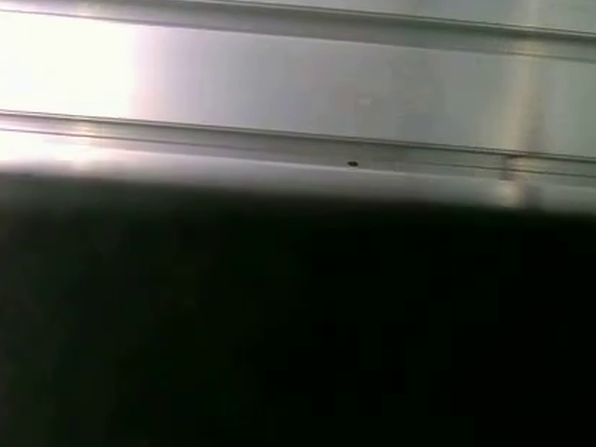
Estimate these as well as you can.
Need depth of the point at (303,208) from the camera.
about 17.8 cm
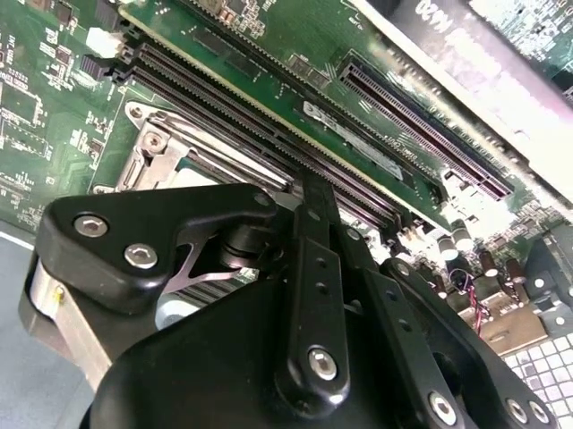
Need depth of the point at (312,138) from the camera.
about 11.5 cm
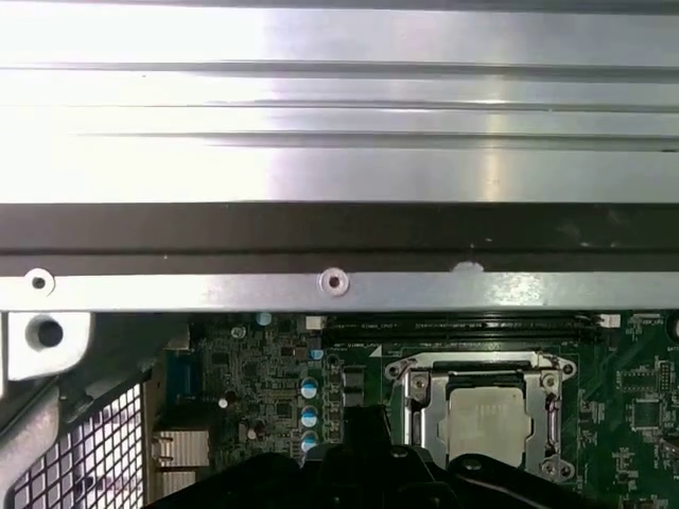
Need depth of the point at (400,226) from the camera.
about 7.1 cm
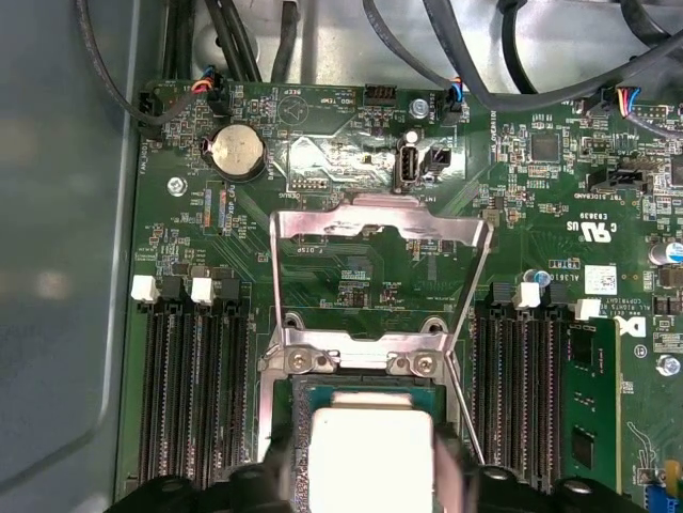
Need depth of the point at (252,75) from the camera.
about 18.1 cm
